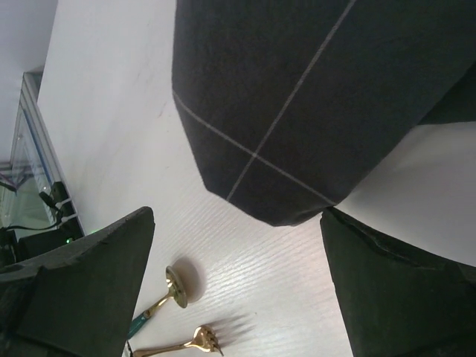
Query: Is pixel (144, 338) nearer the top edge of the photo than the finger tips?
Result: Nope.
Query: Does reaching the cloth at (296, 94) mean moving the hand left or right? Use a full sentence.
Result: Relative to the gripper, the cloth at (296, 94) is on the right.
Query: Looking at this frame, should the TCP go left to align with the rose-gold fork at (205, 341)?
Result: yep
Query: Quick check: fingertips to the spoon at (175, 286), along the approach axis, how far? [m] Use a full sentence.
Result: The fingertips would draw even with the spoon at (175, 286) after a forward move of 0.006 m.
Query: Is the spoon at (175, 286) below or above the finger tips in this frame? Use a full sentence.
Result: The spoon at (175, 286) appears below the finger tips in the frame.
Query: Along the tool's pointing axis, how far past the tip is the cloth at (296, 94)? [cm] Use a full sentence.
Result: Along the tool axis, the cloth at (296, 94) sits beyond the tool tip by 2.2 cm.
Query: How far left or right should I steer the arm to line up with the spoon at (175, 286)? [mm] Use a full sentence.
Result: The lateral offset of the spoon at (175, 286) from the gripper fingertips is 55 mm left.
